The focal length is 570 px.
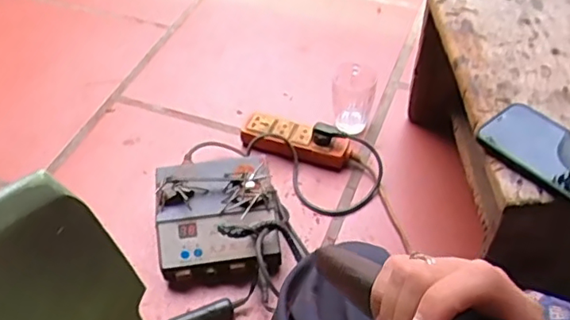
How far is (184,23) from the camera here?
1.204 meters

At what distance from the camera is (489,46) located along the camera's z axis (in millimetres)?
724

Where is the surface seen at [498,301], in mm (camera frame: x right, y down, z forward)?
(92, 61, 248)

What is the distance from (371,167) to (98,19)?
67.2cm

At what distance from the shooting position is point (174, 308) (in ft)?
2.693

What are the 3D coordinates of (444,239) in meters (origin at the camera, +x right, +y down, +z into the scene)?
(0.243, 0.121, 0.875)

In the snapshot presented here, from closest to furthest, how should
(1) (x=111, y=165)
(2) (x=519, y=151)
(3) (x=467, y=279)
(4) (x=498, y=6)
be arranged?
(3) (x=467, y=279) → (2) (x=519, y=151) → (4) (x=498, y=6) → (1) (x=111, y=165)

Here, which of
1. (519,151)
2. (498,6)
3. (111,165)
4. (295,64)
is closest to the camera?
(519,151)

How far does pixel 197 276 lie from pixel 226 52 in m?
0.496

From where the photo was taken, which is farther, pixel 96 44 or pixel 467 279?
pixel 96 44

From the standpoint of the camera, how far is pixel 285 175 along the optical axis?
0.959 metres

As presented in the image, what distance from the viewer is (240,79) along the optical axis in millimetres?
1107

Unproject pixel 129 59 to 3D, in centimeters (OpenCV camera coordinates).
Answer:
(-31.2, -20.1, 114.2)

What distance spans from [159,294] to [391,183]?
40.2 centimetres

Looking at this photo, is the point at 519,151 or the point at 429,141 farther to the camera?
the point at 429,141

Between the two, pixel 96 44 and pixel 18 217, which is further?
pixel 96 44

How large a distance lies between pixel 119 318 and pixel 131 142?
595 mm

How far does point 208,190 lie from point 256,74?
0.347 metres

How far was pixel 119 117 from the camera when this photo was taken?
106.3 cm

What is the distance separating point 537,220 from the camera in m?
0.595

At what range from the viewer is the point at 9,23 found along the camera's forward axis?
1203 mm

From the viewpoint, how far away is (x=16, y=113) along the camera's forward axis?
105.9cm

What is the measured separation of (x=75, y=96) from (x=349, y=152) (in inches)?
20.99
